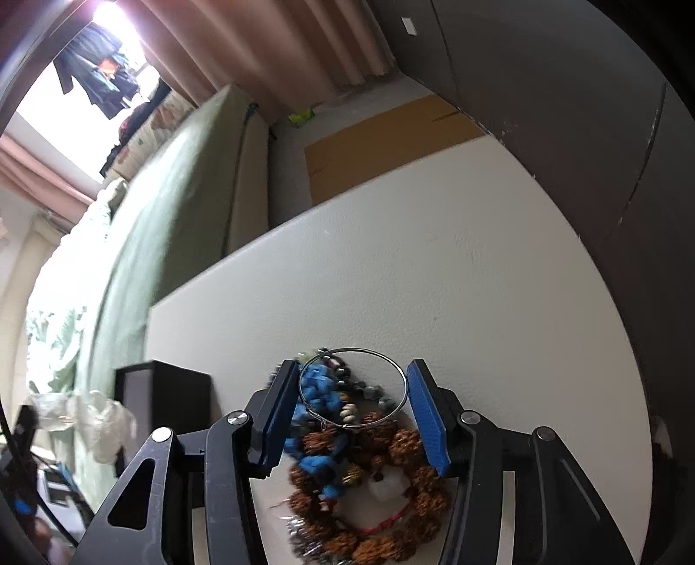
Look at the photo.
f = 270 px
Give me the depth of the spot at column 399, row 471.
The distance from the camera to the spot at column 399, row 471 is 105mm.
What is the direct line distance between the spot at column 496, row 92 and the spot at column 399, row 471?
The spot at column 496, row 92 and the spot at column 399, row 471 are 857mm apart.
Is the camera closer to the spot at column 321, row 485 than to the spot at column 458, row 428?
nope
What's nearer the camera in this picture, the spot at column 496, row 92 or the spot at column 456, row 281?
The nearer to the camera, of the spot at column 496, row 92 and the spot at column 456, row 281, is the spot at column 456, row 281.
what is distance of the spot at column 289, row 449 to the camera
The estimated depth of the spot at column 289, row 449 from the camera is 120mm.
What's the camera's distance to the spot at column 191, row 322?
From the viewpoint of this photo, the spot at column 191, row 322 is 240mm away.
